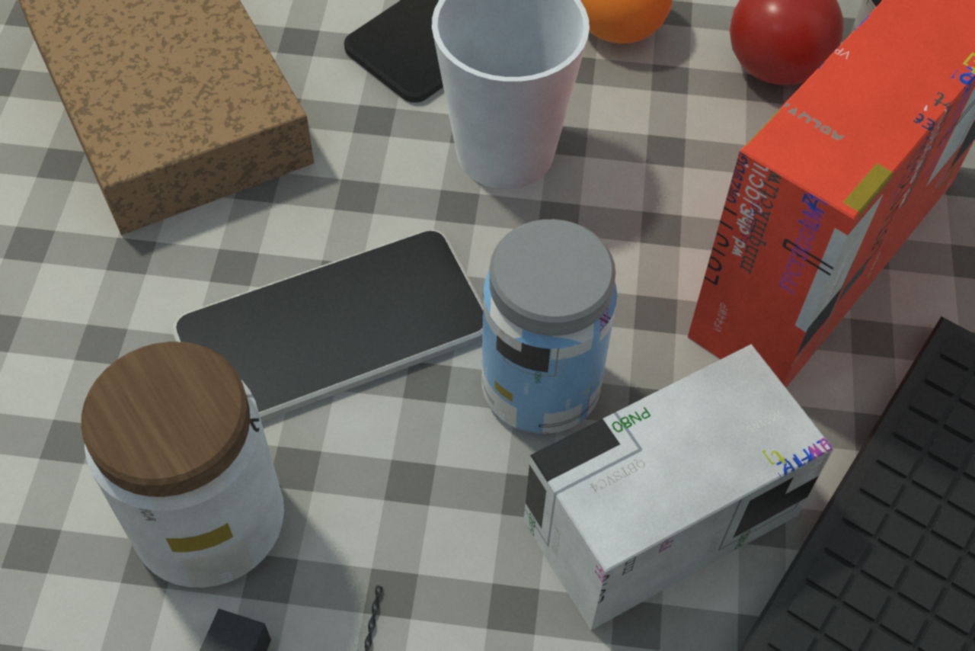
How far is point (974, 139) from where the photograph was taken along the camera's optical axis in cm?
70.7

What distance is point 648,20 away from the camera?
766mm

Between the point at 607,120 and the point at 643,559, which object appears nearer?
the point at 643,559

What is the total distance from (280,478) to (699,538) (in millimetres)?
211

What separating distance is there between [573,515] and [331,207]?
268 millimetres

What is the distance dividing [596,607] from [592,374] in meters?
0.112

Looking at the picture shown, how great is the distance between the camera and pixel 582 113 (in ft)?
2.518

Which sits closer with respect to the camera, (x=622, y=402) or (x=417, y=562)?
(x=417, y=562)

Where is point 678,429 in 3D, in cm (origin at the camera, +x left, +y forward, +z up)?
(-8.6, 56.7, -4.7)

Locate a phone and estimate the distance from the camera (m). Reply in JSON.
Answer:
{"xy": [342, 322], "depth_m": 0.673}

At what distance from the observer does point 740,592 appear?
60.4 centimetres

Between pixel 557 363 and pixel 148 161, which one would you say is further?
pixel 148 161

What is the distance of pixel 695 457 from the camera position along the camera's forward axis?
1.836ft

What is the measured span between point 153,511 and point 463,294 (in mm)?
226

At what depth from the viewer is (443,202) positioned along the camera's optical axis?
0.729 meters

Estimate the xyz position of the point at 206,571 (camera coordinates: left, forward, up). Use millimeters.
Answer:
(130, 579, -113)

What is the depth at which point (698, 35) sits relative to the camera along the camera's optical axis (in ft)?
2.641

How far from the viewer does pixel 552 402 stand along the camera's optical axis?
24.18 inches

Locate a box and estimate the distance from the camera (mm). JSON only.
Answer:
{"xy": [672, 484], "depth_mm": 552}
